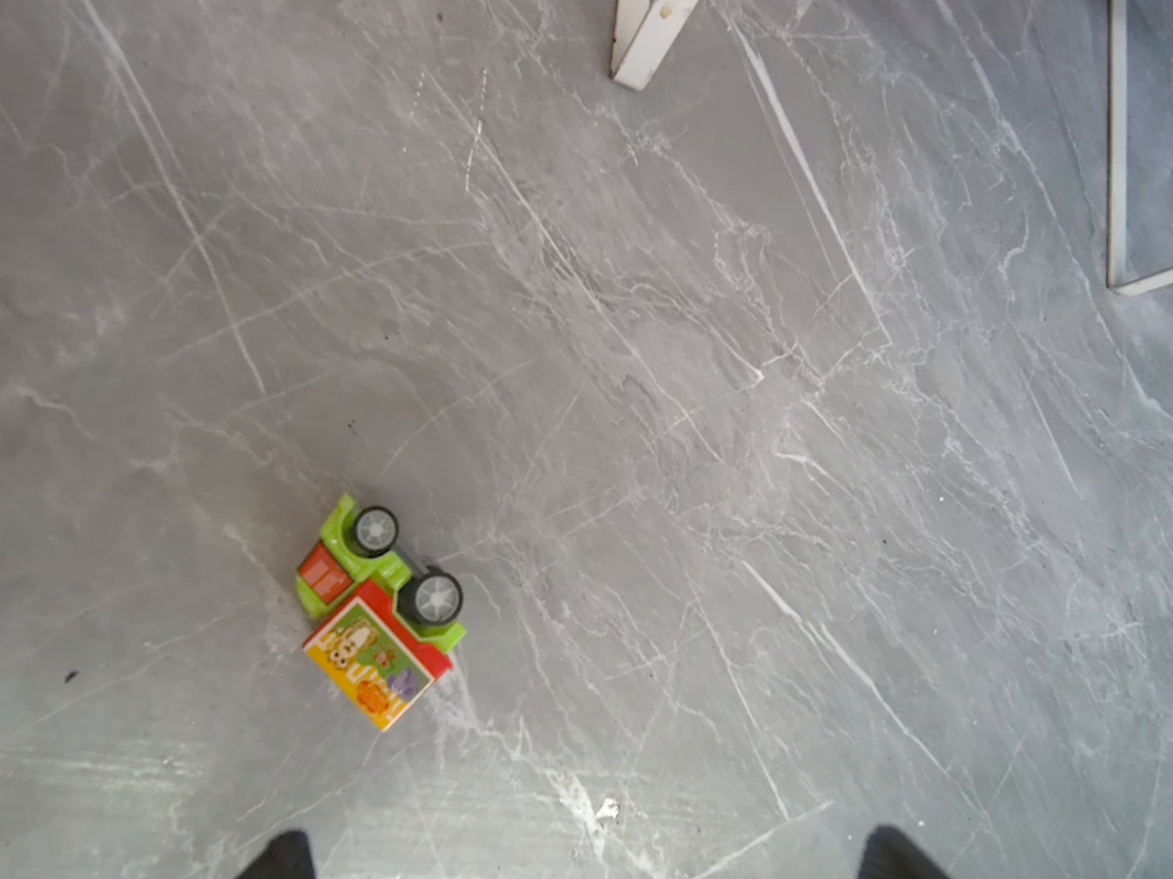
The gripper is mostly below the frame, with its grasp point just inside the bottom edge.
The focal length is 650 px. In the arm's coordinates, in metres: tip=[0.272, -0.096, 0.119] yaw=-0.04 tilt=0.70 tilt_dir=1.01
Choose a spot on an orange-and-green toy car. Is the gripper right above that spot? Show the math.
Orange-and-green toy car: at (386, 609)
Spot straight below the gripper: (444, 724)
Offset right in the picture ≈ -0.021 m
Offset up in the picture ≈ 0.032 m
Picture right, in the arm's axes = (cos(yaw), sin(yaw)) = (cos(-0.04), sin(-0.04)) = (0.999, -0.040)
Picture up, in the arm's axes = (-sin(yaw), cos(yaw)) = (0.040, 0.999)
Move = offset right × picture right + offset up × picture up = -0.021 × (0.999, -0.040) + 0.032 × (0.040, 0.999) = (-0.020, 0.033) m
New position = tip + move = (0.272, -0.096) + (-0.020, 0.033) = (0.252, -0.063) m
Length of the move = √((-0.020)² + 0.033²) = 0.039 m
Lined up (within 0.02 m)? 0.039 ≥ 0.02, so no
